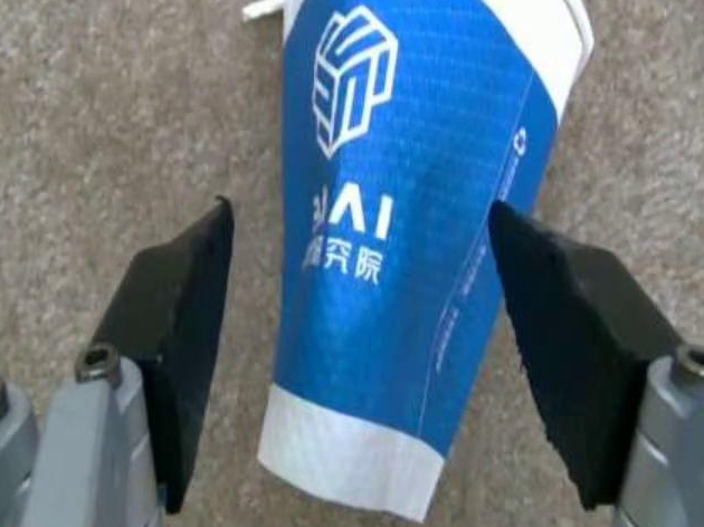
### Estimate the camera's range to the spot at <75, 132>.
7.2 in

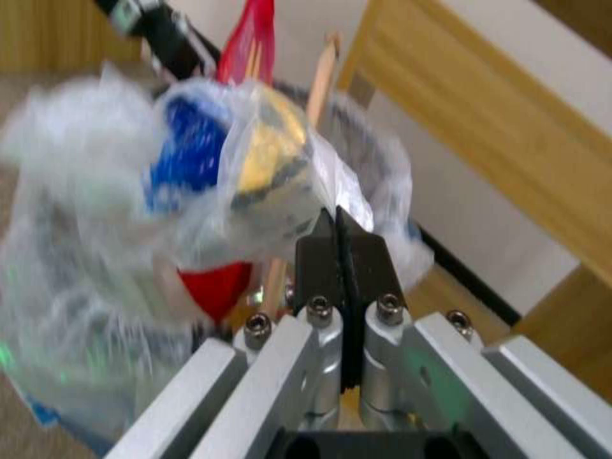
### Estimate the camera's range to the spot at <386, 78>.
13.3 in

